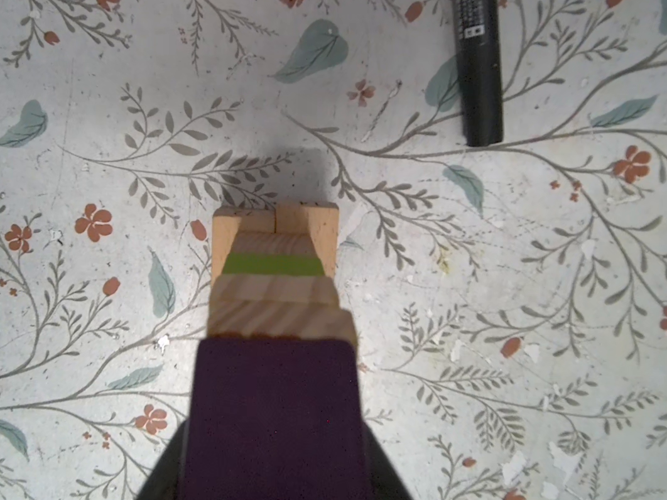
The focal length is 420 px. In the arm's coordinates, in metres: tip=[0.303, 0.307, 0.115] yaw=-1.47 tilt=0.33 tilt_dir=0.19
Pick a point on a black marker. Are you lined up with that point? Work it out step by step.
Black marker: at (474, 17)
Going straight down, the gripper lands at: (278, 284)
Error right in the image ≈ 0.077 m
Error up in the image ≈ 0.107 m
Image right, in the arm's axes = (cos(yaw), sin(yaw)) = (cos(-1.47), sin(-1.47)) = (0.101, -0.995)
Image up, in the arm's axes = (-sin(yaw), cos(yaw)) = (0.995, 0.101)
Move = error right × image right + error up × image up = 0.077 × (0.101, -0.995) + 0.107 × (0.995, 0.101) = (0.114, -0.066) m
New position = tip + move = (0.303, 0.307) + (0.114, -0.066) = (0.417, 0.241) m
Distance to move = √(0.114² + (-0.066)²) = 0.132 m
Lined up (within 0.02 m)? 0.132 ≥ 0.02, so no
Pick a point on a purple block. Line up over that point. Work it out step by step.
Purple block: at (276, 460)
Going straight down, the gripper lands at: (278, 284)
Error right in the image ≈ 0.002 m
Error up in the image ≈ 0.017 m (measured in the arm's xy plane; from this camera angle, the point appears below the landing spot)
Image right, in the arm's axes = (cos(yaw), sin(yaw)) = (cos(-1.47), sin(-1.47)) = (0.101, -0.995)
Image up, in the arm's axes = (-sin(yaw), cos(yaw)) = (0.995, 0.101)
Move = error right × image right + error up × image up = 0.002 × (0.101, -0.995) + 0.017 × (0.995, 0.101) = (0.017, 0.000) m
New position = tip + move = (0.303, 0.307) + (0.017, 0.000) = (0.320, 0.307) m
Distance to move = √(0.017² + 0.000²) = 0.017 m
Lined up to begin with (within 0.02 m)? 0.017 < 0.02, so yes
